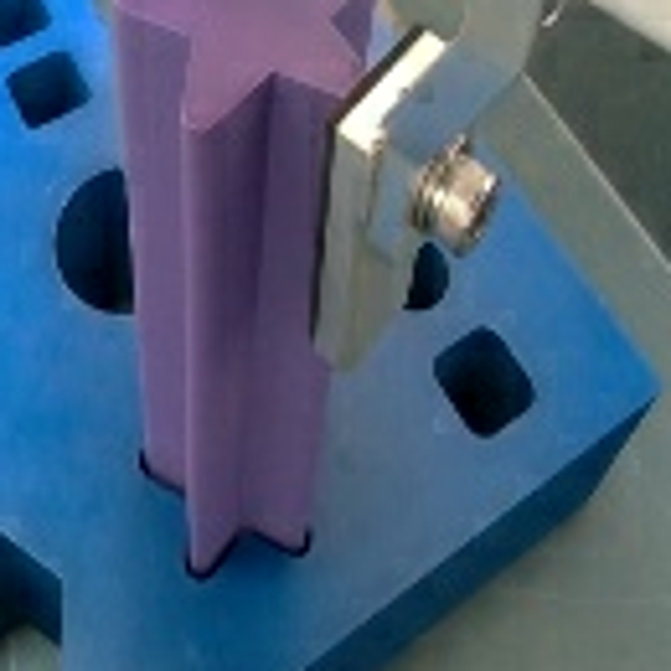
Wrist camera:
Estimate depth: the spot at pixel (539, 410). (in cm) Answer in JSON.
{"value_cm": 22.4}
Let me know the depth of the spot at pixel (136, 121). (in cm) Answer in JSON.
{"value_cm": 12.9}
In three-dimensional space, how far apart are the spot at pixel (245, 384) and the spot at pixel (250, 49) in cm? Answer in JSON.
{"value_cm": 5.2}
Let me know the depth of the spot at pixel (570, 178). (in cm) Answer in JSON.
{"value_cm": 33.2}
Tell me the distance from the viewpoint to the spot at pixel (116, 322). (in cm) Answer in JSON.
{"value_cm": 21.6}
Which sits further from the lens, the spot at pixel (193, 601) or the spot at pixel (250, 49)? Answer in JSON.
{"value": "spot at pixel (193, 601)"}
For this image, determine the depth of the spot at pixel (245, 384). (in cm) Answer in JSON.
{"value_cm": 15.3}
